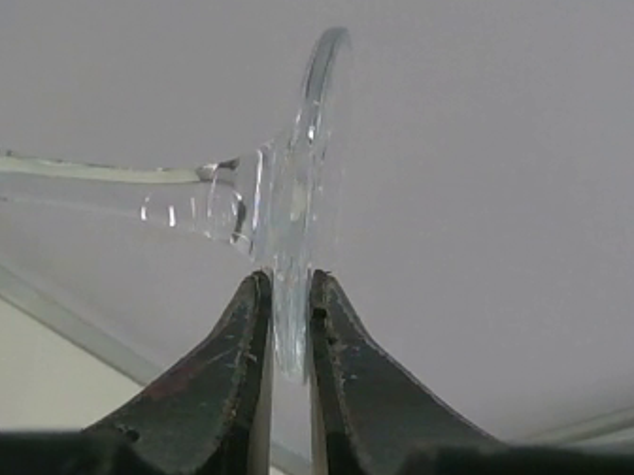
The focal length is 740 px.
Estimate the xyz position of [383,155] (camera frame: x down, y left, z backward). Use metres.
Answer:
(-0.057, -0.046, -0.507)

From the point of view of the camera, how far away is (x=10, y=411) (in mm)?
592

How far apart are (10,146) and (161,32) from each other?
0.166 m

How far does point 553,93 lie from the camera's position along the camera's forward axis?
455 millimetres

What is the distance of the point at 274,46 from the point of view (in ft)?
1.490

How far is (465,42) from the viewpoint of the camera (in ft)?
1.433

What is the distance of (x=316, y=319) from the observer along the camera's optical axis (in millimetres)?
117

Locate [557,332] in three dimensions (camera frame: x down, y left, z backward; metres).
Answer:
(0.079, -0.202, -0.626)

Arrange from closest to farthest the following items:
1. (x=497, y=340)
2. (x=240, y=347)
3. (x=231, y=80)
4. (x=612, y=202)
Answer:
1. (x=240, y=347)
2. (x=231, y=80)
3. (x=612, y=202)
4. (x=497, y=340)

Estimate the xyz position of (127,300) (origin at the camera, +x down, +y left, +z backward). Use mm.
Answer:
(55, 168, -661)

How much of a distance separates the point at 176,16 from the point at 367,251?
234 mm

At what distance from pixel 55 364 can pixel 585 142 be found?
46.3 centimetres

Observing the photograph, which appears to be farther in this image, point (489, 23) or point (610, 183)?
point (610, 183)

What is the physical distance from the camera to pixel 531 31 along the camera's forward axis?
16.78 inches

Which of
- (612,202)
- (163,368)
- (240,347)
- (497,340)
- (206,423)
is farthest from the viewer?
(163,368)

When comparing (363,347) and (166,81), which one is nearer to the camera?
(363,347)

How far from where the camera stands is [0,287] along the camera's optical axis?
63.0 centimetres

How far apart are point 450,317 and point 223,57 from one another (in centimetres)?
29.7

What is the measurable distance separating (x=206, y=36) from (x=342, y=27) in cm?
8.6

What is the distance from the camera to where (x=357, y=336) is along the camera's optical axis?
0.109 metres

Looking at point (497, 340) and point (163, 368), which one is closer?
point (497, 340)

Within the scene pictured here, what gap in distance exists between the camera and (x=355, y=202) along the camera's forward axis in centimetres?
54.3

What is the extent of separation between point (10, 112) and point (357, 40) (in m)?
0.255
